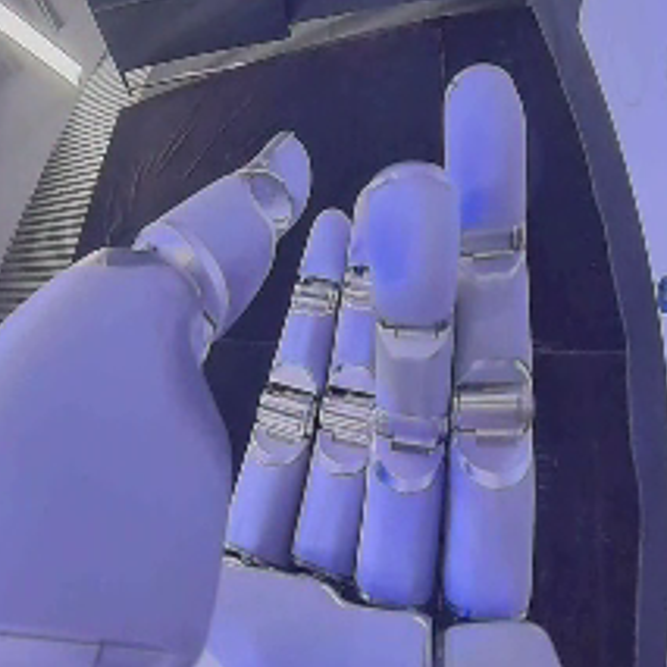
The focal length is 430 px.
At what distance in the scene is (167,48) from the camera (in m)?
0.96

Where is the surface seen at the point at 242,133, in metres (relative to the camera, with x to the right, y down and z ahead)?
(-0.195, -0.369, 0.912)

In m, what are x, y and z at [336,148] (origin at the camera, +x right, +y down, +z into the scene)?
(0.015, -0.298, 0.836)

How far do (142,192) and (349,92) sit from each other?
52.6 centimetres

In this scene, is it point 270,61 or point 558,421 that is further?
point 270,61

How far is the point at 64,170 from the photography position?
108.6 cm

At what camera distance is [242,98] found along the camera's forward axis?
3.109ft

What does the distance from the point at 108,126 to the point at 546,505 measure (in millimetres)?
1340

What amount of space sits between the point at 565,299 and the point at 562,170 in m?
0.20

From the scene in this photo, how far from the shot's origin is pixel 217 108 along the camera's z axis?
0.96 m

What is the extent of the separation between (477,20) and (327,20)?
14.44 inches

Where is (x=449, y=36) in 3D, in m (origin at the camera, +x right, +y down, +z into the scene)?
(0.296, -0.537, 0.900)

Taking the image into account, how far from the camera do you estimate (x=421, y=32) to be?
90.1 cm

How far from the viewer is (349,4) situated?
0.92 m

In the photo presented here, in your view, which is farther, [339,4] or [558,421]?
[339,4]

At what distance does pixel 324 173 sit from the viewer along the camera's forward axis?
0.82 metres

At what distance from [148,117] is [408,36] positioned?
0.70 metres

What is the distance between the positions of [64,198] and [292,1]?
2.574 feet

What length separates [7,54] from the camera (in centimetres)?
126.7

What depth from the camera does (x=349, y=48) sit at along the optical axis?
92.2 cm
